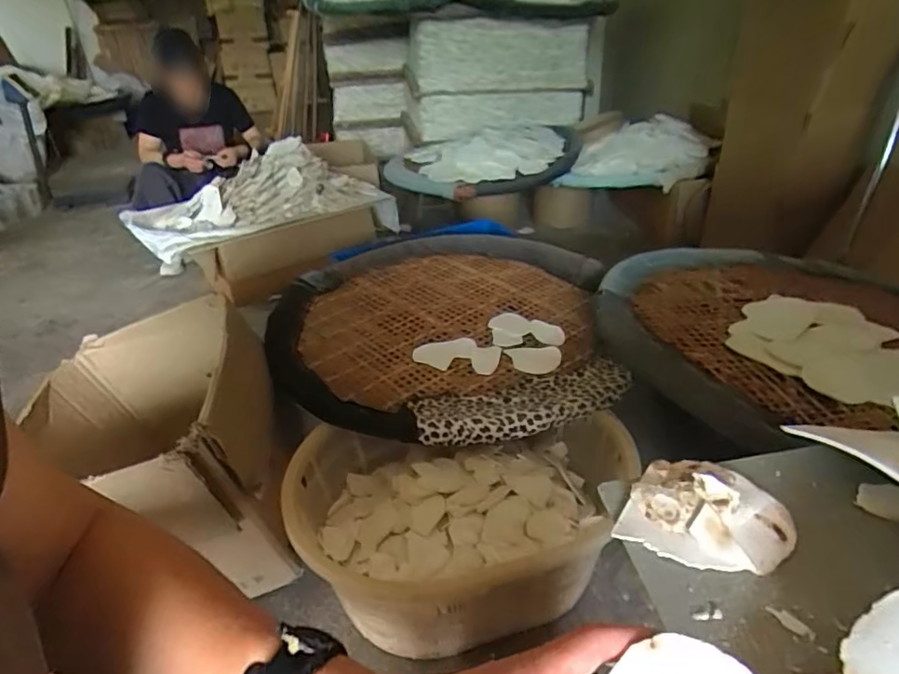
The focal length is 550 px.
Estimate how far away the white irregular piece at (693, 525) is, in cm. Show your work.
Opposite edges: (631, 486), (795, 547)
Physical size ≈ 14.8 cm
Size in pixels = √((795 − 631)² + (547 − 486)²) = 175 px
Distance = focal length × physical size / size in pixels = 550 × 14.8 / 175 = 46.5 cm
